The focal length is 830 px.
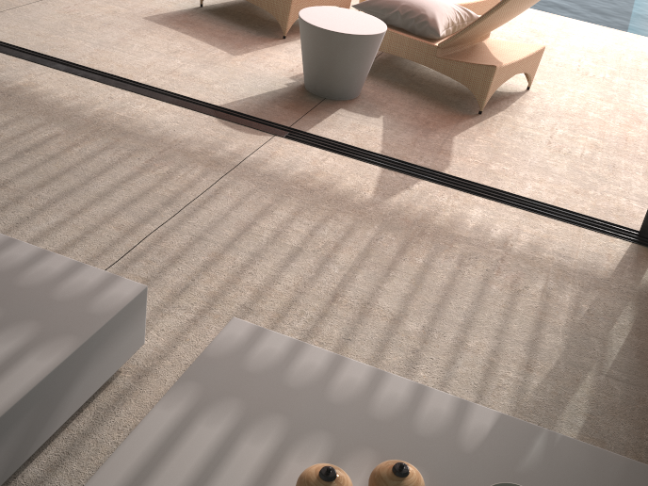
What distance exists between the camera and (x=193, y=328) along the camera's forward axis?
2.57 m

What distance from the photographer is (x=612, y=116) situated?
16.0 feet

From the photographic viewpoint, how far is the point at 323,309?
2753 mm

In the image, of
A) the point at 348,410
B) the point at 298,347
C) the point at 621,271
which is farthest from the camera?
the point at 621,271

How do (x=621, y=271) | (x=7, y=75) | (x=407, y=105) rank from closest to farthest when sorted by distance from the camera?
(x=621, y=271) → (x=7, y=75) → (x=407, y=105)

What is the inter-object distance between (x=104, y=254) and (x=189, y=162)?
796 mm

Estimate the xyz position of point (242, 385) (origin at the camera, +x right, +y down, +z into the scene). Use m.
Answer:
(-0.19, 0.34, 2.01)

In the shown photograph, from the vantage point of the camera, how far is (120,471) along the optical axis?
1739 millimetres

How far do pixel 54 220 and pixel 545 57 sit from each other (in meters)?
3.91

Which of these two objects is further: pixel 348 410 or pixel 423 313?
pixel 423 313

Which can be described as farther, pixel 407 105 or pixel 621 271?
pixel 407 105

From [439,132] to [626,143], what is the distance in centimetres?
111

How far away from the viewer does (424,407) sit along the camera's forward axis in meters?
2.03

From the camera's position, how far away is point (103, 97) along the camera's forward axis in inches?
156

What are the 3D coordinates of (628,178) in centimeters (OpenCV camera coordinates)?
(153, -32, 412)

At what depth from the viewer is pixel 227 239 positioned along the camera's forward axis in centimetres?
304

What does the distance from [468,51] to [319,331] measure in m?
2.74

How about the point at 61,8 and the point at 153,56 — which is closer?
the point at 153,56

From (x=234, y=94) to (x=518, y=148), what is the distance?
1.49 meters

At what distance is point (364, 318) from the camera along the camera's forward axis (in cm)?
274

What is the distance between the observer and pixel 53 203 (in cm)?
308

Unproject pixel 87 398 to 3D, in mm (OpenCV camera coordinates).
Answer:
(-607, 399, 2177)

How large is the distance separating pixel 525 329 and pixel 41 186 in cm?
185
